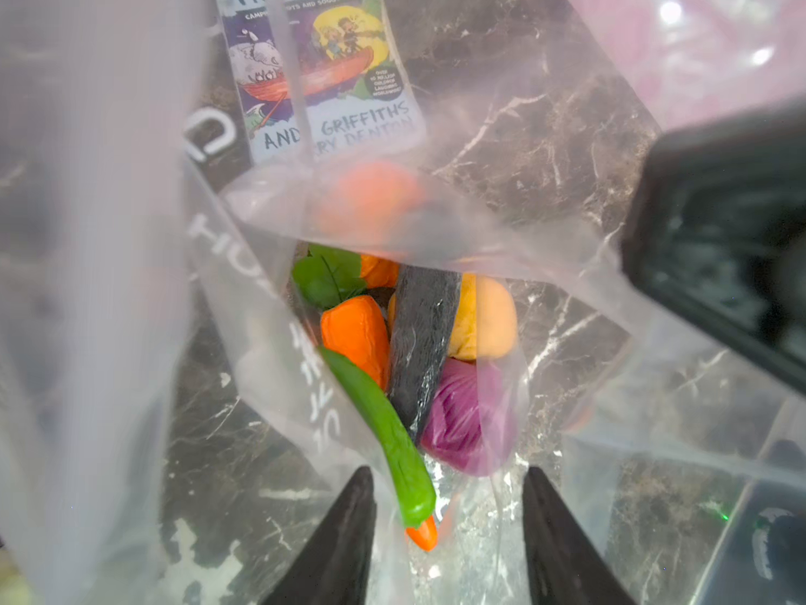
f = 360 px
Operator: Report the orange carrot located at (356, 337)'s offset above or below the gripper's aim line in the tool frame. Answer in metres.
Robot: 0.040 down
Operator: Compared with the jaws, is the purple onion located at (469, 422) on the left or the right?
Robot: right
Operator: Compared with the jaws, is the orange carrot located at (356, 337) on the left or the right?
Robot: left
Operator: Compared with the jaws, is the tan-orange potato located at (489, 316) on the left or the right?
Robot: right
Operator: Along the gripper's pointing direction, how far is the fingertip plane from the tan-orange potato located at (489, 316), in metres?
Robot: 0.151
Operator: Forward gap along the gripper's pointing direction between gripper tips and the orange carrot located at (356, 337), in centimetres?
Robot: 12.0
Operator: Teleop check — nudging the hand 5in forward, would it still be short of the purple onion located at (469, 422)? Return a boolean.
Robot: false
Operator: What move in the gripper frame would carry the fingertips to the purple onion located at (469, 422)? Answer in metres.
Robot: 0.016 to the right, 0.081 down, 0.097 forward
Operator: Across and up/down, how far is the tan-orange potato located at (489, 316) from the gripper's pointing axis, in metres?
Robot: 0.032 to the right, 0.045 down
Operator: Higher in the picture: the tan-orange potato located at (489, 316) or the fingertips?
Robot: the tan-orange potato located at (489, 316)
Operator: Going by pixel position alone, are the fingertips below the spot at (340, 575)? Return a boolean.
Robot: false
